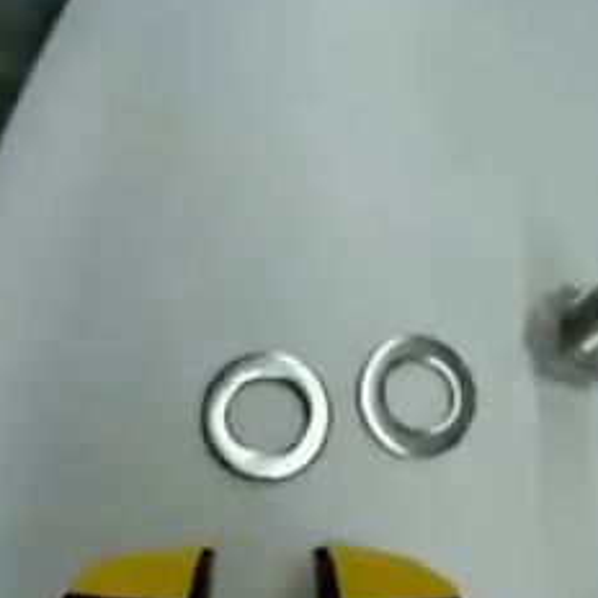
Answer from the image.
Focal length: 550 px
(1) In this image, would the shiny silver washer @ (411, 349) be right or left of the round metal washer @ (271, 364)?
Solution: Right
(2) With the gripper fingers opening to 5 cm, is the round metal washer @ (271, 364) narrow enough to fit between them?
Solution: Yes
